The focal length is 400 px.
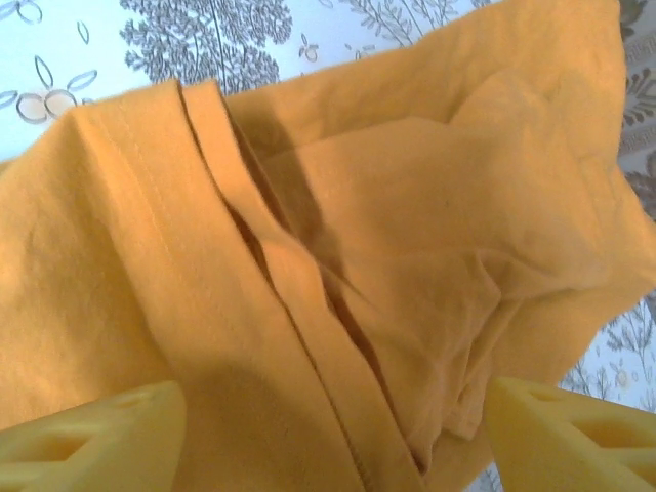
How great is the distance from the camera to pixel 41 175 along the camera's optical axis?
93 millimetres

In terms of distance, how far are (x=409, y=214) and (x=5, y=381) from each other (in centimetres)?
12.9

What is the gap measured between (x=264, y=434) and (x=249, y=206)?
0.06m

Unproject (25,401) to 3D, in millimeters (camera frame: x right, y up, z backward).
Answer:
(-68, -34, -87)

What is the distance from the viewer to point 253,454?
105 mm

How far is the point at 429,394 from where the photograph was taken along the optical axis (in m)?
0.13

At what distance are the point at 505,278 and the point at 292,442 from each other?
0.10 metres

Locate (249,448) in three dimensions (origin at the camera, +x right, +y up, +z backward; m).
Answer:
(-0.022, -0.054, -0.105)

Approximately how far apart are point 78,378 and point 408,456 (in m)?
0.09

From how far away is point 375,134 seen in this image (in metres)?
0.16

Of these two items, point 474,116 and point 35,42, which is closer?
point 35,42

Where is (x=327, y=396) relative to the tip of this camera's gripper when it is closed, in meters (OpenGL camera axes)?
(-0.002, -0.006, -0.018)

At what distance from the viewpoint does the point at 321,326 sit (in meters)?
0.11

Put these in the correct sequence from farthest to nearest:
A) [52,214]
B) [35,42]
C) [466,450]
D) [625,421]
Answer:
1. [466,450]
2. [35,42]
3. [52,214]
4. [625,421]

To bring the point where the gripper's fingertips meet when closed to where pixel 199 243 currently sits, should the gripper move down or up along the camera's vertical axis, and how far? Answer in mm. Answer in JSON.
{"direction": "up", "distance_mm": 36}

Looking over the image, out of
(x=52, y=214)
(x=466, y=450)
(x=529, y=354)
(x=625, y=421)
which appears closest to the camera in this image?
(x=625, y=421)

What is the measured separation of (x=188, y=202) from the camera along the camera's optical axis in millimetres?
102

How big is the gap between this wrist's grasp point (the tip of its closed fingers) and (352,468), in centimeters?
3.2

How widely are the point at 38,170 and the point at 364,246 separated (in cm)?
9.7

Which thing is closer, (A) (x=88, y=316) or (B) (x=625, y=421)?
(B) (x=625, y=421)

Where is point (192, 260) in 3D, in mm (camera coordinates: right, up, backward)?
(-36, -4, -103)

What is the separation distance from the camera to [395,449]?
11.7 cm

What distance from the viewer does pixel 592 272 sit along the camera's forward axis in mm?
202

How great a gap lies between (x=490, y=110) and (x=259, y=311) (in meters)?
0.16

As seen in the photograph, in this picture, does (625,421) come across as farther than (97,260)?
No

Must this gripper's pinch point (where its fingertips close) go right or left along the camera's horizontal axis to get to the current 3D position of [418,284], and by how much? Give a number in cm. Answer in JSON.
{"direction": "right", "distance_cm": 2.9}

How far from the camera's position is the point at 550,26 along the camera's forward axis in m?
0.22
